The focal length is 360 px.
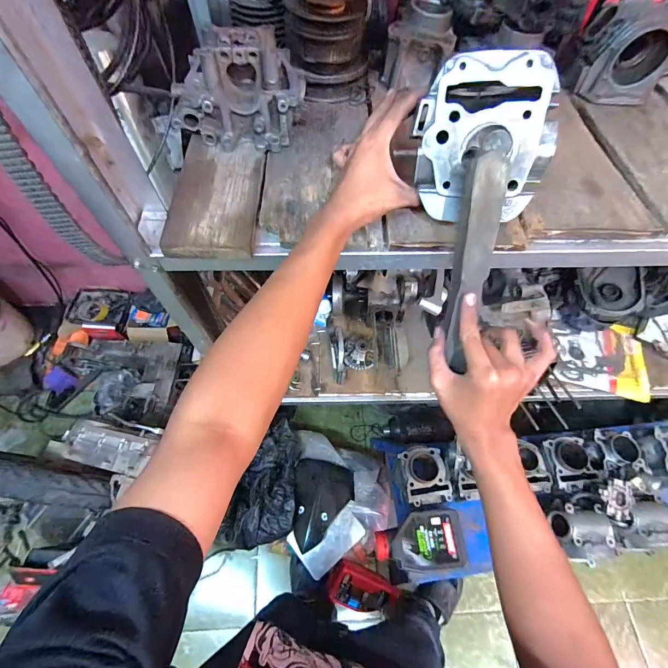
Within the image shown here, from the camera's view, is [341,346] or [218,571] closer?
[341,346]

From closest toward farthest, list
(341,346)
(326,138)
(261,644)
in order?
1. (261,644)
2. (326,138)
3. (341,346)

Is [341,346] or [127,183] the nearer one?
[127,183]

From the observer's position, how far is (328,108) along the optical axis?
55.7 cm

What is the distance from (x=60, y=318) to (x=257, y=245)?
57.19 inches

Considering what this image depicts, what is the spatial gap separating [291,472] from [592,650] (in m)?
0.93

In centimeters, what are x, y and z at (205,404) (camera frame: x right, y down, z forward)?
(-10.4, 5.7, 28.9)

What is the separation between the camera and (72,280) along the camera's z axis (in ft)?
4.60

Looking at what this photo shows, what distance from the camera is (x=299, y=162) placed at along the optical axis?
48.4 cm

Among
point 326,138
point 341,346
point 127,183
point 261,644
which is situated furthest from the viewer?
point 341,346

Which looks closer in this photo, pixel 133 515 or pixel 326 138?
pixel 133 515

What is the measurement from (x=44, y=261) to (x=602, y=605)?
7.303 feet

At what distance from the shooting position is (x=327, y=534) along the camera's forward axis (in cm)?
106.1

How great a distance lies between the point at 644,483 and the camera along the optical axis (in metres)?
0.75

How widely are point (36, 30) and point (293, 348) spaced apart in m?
0.32

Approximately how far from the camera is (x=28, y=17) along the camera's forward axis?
270 millimetres

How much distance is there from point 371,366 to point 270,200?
1.954ft

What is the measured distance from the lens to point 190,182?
0.44m

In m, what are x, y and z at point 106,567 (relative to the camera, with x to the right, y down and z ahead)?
(-0.132, 0.136, 0.208)

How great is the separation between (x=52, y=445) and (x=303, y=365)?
0.79 meters

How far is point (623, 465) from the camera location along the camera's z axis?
0.79 meters

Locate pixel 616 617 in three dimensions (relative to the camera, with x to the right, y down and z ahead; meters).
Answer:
(0.886, 0.892, 1.117)

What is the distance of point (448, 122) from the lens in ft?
1.16
